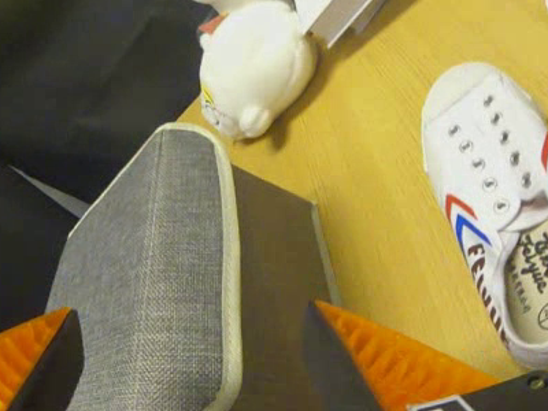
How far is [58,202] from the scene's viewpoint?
108.2 cm

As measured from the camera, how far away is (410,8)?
0.419 metres

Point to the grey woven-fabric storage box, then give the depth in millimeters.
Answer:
(163, 285), 220 millimeters

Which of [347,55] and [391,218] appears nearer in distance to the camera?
[391,218]

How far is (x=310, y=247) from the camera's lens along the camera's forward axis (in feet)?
1.244

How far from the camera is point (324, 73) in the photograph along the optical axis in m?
0.504

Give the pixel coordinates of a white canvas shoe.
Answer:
[514, 210]

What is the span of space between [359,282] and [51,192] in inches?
39.16

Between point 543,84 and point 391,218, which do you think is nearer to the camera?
point 543,84

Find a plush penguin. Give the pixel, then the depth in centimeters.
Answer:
(247,45), 47.6 centimeters

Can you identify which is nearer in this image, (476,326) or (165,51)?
(476,326)

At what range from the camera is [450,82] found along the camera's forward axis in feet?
0.929

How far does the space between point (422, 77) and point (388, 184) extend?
11.7cm

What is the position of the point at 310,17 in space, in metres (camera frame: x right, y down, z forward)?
(0.046, -0.229, 0.445)

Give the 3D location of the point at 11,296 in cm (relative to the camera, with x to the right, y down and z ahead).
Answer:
(-54.4, 24.7, 83.3)

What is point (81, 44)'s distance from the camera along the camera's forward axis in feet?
2.647

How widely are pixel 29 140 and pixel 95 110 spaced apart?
214mm

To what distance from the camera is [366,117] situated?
1.407 ft

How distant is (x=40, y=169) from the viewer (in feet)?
3.469

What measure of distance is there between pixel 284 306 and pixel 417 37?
31.1cm
